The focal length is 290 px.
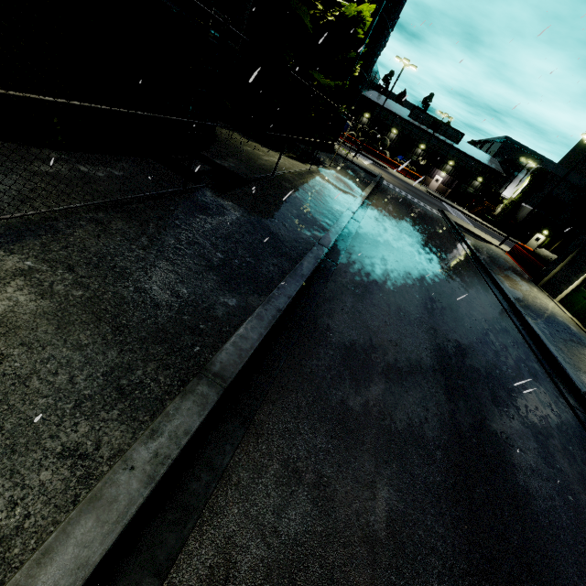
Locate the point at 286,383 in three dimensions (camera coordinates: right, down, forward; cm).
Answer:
(-9, 116, 377)

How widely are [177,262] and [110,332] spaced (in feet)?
5.78

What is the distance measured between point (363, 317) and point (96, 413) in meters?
4.69

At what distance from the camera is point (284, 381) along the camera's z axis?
12.4 feet

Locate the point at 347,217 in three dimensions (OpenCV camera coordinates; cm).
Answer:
(196, -272, 1055)

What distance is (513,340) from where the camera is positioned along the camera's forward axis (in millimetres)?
9078

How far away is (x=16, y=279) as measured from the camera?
3105mm

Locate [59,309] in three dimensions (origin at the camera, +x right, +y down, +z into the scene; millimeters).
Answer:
(-2450, 168, 3080)

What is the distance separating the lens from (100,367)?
3008 mm

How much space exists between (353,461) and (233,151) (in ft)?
37.2

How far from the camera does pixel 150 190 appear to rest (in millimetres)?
5898

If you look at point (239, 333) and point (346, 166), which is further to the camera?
point (346, 166)

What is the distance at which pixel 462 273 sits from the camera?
13164mm

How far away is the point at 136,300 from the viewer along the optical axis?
3740 millimetres

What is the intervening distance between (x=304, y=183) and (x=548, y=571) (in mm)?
12563

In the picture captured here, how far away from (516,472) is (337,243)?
6271 millimetres

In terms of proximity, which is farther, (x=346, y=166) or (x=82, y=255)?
(x=346, y=166)

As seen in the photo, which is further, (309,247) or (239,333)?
(309,247)

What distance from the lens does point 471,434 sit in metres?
4.62

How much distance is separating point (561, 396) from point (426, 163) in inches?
2297

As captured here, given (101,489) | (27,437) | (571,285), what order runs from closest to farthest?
1. (101,489)
2. (27,437)
3. (571,285)

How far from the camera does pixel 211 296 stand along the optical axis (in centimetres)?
472

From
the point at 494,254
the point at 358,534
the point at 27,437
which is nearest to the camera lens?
the point at 27,437
